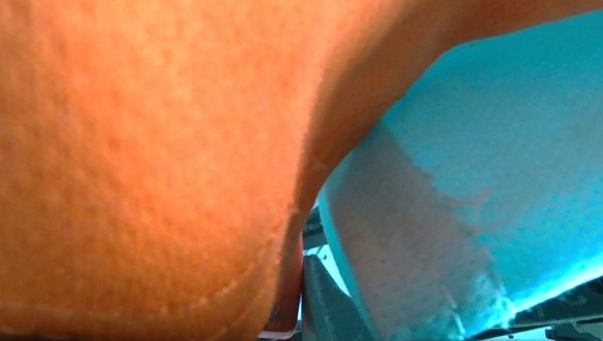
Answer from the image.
Question: Does the orange shirt at (65, 136) lie farther from the camera than the spot at pixel (419, 126)?
Answer: nope

Question: How far is the orange shirt at (65, 136) away from the spot at pixel (108, 49)? Reply in plain English.
Answer: Straight-line distance, the orange shirt at (65, 136) to the spot at pixel (108, 49): 0.5 inches.

Question: i need the depth for the spot at pixel (421, 315)
Reply in plain English.
Answer: The camera sees the spot at pixel (421, 315) at a depth of 3.3 inches.

Question: What's the depth to the spot at pixel (602, 174)? Reply in plain English.
Answer: The distance between the lens and the spot at pixel (602, 174) is 3.4 inches.

Question: For the spot at pixel (130, 305) and the spot at pixel (496, 7), whose distance to the camera is larger? Reply in plain English.
Answer: Between the spot at pixel (130, 305) and the spot at pixel (496, 7), the one lying at greater depth is the spot at pixel (496, 7).

Question: How much distance lies between the spot at pixel (421, 315) and the spot at pixel (130, 305), point to point? Reply in plain English.
Answer: A string stretched from the spot at pixel (421, 315) to the spot at pixel (130, 305) would measure 2.1 inches.

Question: For this image, determine the depth of the spot at pixel (454, 262). Reply in plain English.
Answer: The estimated depth of the spot at pixel (454, 262) from the camera is 3.4 inches.

Question: The spot at pixel (108, 49) is how far from the camera? Reply in plain English.
Answer: The camera sees the spot at pixel (108, 49) at a depth of 2.1 inches.

